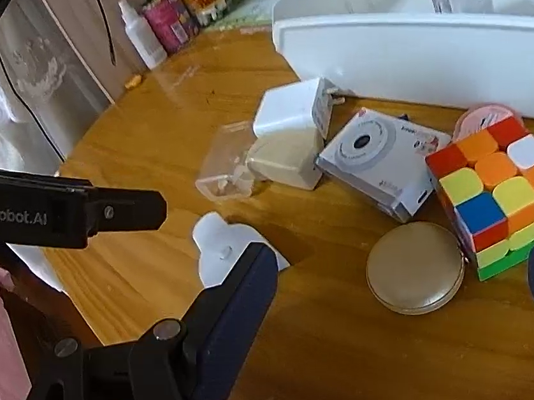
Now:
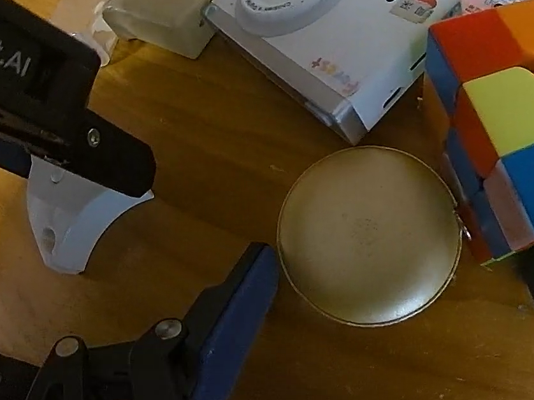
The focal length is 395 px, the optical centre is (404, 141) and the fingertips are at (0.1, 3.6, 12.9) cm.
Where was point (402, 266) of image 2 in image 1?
[431, 281]
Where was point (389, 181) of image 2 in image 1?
[422, 239]
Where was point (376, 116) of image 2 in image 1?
[416, 206]
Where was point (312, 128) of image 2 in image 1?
[383, 219]
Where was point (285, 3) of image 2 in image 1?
[362, 154]
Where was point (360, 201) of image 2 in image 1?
[408, 249]
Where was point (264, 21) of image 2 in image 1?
[352, 165]
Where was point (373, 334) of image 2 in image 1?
[419, 323]
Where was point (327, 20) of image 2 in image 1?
[385, 160]
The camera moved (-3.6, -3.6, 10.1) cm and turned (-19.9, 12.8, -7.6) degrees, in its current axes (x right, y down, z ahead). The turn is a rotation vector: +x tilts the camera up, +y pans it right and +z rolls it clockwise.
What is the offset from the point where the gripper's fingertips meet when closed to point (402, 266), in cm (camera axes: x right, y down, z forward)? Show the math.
In image 1: (431, 281)
Lens distortion: small
With the camera's turn undone = (431, 281) rotated by (19.9, -12.8, 7.6) degrees = (333, 135)
Parallax in y = 135 − 266 = -131 px
Pixels from centre = 135 − 141 = -6 px
Depth = (focal length × move down − pixels from centre × move ahead) / parallax = (395 × (-3.6) − (-6) × 10.1) / (-131) = (-1422 − (-60.6)) / (-131) = -1361.4 / (-131) = 10.4 cm
Right of the camera = (x − centre x) × depth / focal length = (402 − 404) × 10.4 / 395 = -0.1 cm
Down from the camera = (y − centre y) × depth / focal length = (266 − 141) × 10.4 / 395 = 3.3 cm
Offset = (right, down, depth) − fingertips = (-0.1, 3.3, 10.4) − (0.1, 3.6, 12.9) = (-0.2, -0.3, -2.5) cm
Between the fingers? yes
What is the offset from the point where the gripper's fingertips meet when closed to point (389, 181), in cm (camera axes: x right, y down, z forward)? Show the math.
In image 1: (422, 239)
Lens distortion: small
With the camera's turn undone = (422, 239) rotated by (19.9, -12.8, 7.6) degrees = (329, 96)
Parallax in y = 96 − 181 = -85 px
Pixels from centre = 96 − 141 = -45 px
Depth = (focal length × move down − pixels from centre × move ahead) / parallax = (395 × (-3.6) − (-45) × 10.1) / (-85) = (-1422 − (-454.5)) / (-85) = -967.5 / (-85) = 11.4 cm
Right of the camera = (x − centre x) × depth / focal length = (389 − 404) × 11.4 / 395 = -0.4 cm
Down from the camera = (y − centre y) × depth / focal length = (181 − 141) × 11.4 / 395 = 1.2 cm
Offset = (right, down, depth) − fingertips = (-0.4, 1.2, 11.4) − (0.1, 3.6, 12.9) = (-0.5, -2.4, -1.5) cm
Between the fingers? no
